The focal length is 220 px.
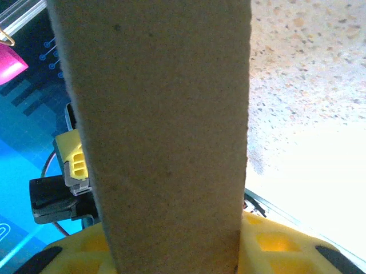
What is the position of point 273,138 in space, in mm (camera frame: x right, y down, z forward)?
(76, 0, 189)

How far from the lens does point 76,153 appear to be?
0.790ft

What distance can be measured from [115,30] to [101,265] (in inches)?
2.26

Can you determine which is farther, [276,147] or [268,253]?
[276,147]

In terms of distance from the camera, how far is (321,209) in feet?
0.745

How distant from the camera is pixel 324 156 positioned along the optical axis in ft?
0.486

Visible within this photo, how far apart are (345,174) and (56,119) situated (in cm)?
80.4

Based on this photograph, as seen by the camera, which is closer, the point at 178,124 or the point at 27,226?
the point at 178,124

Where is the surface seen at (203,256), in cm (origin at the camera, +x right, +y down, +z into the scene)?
(0.6, 3.6, 6.8)

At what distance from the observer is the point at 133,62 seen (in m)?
0.047

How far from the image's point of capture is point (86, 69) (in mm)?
44

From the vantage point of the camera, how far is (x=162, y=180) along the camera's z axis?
56mm

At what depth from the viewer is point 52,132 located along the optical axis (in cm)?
74.3

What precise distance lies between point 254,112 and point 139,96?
0.144 metres

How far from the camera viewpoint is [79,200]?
0.357 meters

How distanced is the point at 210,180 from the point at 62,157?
225 millimetres

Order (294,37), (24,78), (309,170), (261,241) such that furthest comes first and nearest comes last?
(24,78)
(309,170)
(294,37)
(261,241)

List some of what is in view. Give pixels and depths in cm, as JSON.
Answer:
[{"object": "cardboard", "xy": [160, 114], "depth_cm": 5.2}]
